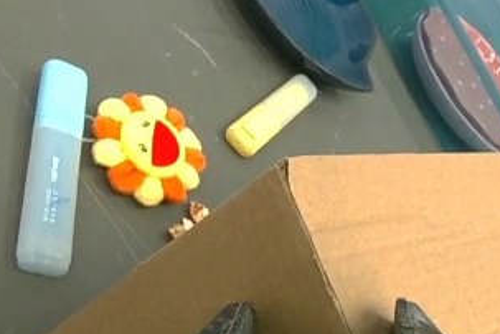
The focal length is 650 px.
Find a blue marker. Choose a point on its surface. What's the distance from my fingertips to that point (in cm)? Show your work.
Where the fingertips would meet: pixel (321, 319), depth ≈ 14.9 cm
Blue marker: pixel (50, 197), depth ≈ 29.4 cm
Forward = object depth − fingertip depth = 29.4 − 14.9 = 14.5 cm
Right of the fingertips ≈ -12.3 cm
Down from the fingertips ≈ -3.7 cm
Straight-line distance = √(forward² + right² + down²) = √(14.5² + (-12.3)² + (-3.7)²) = 19.4 cm
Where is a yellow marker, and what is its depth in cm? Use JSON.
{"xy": [259, 126], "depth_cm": 42.7}
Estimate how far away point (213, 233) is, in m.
0.16
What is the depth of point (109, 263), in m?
0.32
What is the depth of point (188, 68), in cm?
43.0
